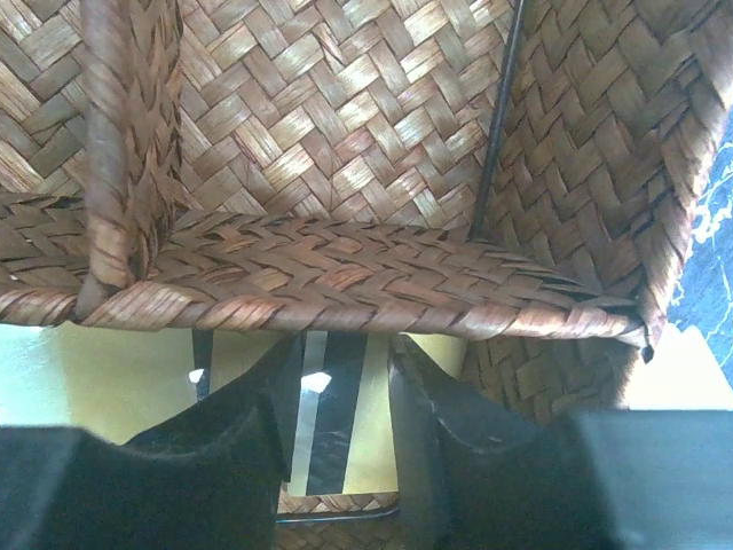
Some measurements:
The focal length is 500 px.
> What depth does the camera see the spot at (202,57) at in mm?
132
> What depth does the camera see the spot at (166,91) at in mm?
110
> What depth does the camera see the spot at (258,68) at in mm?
136
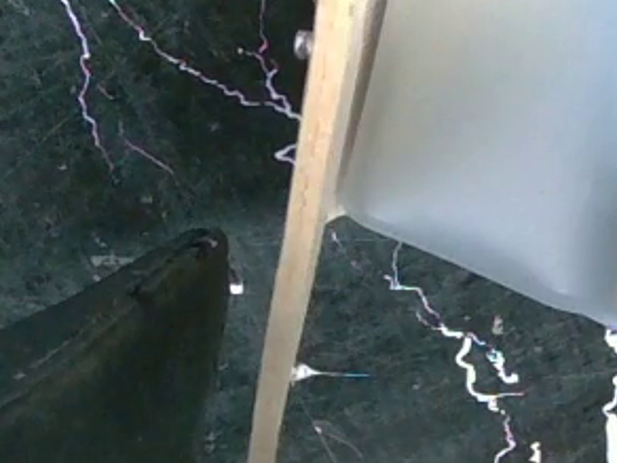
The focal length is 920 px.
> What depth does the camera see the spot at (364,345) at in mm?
206
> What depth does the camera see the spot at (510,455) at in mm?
236
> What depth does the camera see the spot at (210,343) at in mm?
149
